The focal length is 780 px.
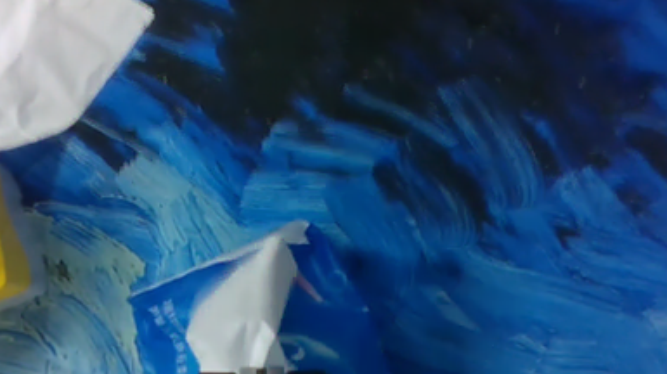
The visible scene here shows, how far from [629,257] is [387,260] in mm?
118

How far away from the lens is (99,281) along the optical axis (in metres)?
0.38

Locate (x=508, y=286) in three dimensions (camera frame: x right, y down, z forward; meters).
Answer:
(0.085, 0.048, 0.391)

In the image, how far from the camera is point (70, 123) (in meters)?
0.39

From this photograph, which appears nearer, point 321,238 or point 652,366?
point 321,238

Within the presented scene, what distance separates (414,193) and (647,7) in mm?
158

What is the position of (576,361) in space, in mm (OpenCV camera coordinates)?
(115, 83, 387)

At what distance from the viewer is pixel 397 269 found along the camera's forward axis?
1.277 ft

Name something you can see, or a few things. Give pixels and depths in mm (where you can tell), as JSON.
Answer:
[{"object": "napkin", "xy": [246, 307]}, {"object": "packet", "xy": [163, 328], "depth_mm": 336}]

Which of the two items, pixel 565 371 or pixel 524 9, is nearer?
pixel 565 371

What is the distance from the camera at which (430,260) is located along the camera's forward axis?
0.39m

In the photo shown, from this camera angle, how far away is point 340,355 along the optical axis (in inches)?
13.41

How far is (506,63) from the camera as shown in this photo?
412 millimetres

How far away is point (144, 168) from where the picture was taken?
1.282 feet

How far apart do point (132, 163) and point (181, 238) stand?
0.05 meters

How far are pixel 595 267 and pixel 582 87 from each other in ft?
0.30

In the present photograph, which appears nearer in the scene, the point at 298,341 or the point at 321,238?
the point at 298,341

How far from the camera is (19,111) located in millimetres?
389
